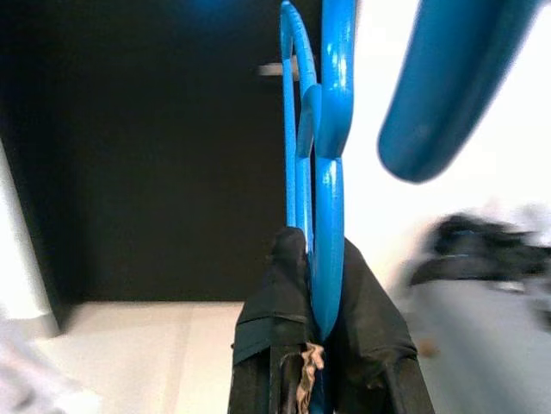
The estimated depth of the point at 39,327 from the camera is 101.3 centimeters.
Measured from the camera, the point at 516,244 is 85.7 centimeters away.
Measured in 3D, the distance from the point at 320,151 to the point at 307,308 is 3.4 centimeters.
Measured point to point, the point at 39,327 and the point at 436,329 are 111.8 centimeters apart.
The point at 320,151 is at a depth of 7.8 centimeters.
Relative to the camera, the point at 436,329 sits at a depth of 92.9 centimeters.
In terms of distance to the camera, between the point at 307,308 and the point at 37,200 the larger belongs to the point at 37,200.
